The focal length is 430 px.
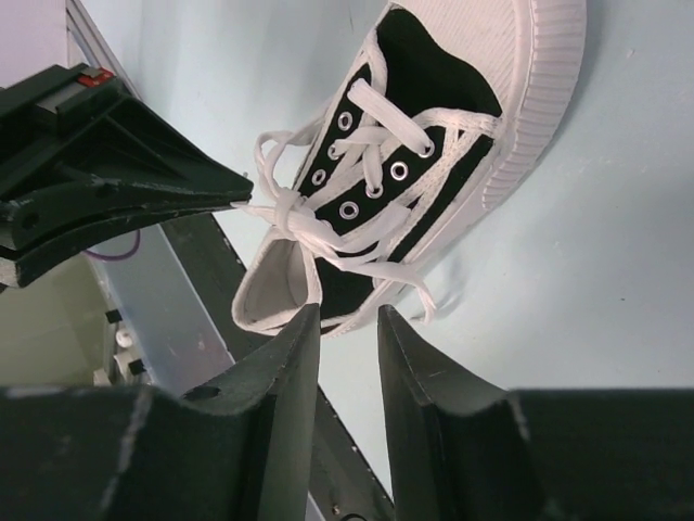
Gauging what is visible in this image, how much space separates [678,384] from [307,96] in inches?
10.63

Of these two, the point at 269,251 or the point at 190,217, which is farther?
the point at 190,217

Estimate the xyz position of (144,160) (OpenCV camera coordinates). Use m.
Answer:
(-0.107, -0.053, 0.218)

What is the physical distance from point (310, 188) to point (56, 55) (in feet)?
2.397

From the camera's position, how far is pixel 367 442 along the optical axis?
35.1 cm

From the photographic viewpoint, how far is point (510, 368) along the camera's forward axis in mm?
235

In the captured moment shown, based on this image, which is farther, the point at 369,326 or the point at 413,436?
the point at 369,326

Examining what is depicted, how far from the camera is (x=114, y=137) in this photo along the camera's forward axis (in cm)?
21.2

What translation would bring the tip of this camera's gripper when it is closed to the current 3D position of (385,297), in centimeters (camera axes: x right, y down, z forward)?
(2.1, 0.4, 10.2)

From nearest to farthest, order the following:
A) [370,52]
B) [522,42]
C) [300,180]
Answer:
[522,42]
[370,52]
[300,180]

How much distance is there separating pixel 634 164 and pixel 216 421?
188 millimetres

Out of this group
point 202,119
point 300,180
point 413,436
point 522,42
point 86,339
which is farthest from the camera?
point 86,339

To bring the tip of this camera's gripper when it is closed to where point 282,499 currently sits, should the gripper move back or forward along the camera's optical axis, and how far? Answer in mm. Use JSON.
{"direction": "back", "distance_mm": 74}

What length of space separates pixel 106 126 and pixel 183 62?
253mm

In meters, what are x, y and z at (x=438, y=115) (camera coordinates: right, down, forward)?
(0.037, -0.062, 0.179)

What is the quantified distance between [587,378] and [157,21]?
1.639 feet

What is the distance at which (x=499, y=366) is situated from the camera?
24.0 centimetres

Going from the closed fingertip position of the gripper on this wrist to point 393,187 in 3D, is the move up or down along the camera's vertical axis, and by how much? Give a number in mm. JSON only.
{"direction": "up", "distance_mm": 52}

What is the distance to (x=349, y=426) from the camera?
36.4 centimetres

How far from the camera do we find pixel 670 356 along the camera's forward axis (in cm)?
17.6

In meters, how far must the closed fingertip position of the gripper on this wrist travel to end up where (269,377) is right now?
0.069

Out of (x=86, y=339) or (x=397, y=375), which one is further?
(x=86, y=339)

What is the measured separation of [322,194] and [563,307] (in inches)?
5.05

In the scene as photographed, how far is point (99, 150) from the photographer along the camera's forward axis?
0.687 ft

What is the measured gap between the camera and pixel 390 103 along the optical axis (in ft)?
0.599

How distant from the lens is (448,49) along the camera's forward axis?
176 millimetres

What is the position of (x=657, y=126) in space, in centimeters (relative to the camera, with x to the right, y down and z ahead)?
(11.8, -5.2, 16.1)
